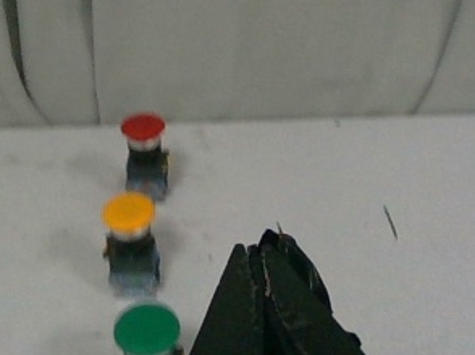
Relative to the green button at (147, 329), how far left/right, up/down and forward/back is the red-capped button at (139, 128), using the camera's directions?
1 centimeter to the left, 11 centimeters up, 19 centimeters forward
which way does the green button at (147, 329) move in the image to get to the yellow button at (130, 210), up or down?
Up
Looking at this image, is the yellow button at (130, 210) narrow enough for a gripper whose fingers open to 9 centimeters? Yes or no?
Yes
hey, quick one: which side does the yellow button at (130, 210) need to scoot toward to be centred horizontally in the picture?
Right
